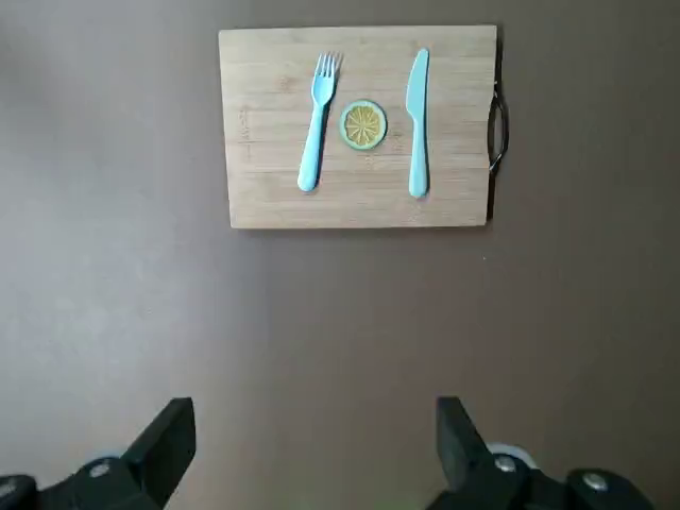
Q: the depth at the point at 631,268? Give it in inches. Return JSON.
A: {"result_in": 21.5}
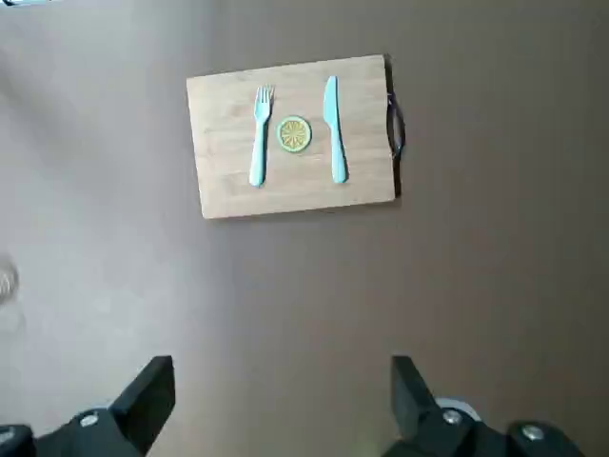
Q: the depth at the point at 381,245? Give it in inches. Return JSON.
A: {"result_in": 25.1}
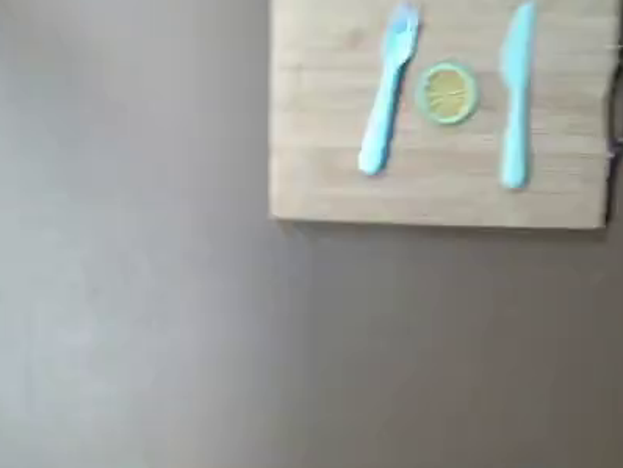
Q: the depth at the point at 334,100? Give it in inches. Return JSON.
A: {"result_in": 23.8}
